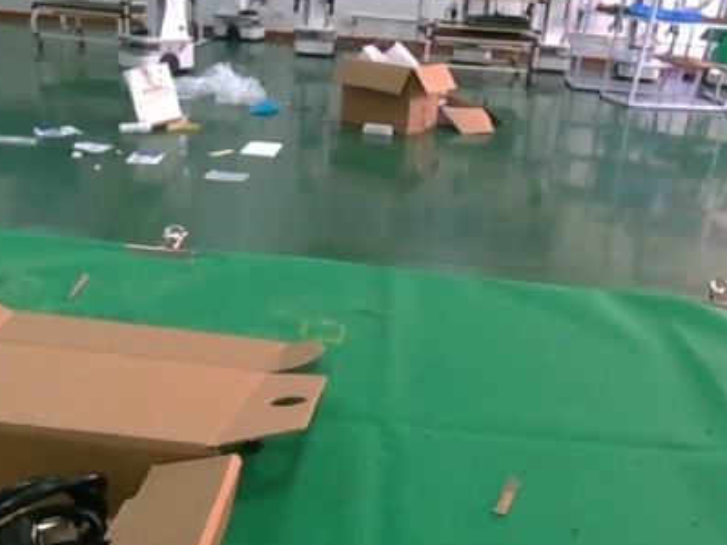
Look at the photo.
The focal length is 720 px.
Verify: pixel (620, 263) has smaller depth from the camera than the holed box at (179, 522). no
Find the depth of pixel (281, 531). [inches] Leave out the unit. 16.1
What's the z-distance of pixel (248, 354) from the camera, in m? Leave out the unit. 0.574
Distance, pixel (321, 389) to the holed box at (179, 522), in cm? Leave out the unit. 18.2
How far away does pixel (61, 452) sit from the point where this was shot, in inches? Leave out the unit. 15.7
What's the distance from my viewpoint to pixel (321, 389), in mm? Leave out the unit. 507
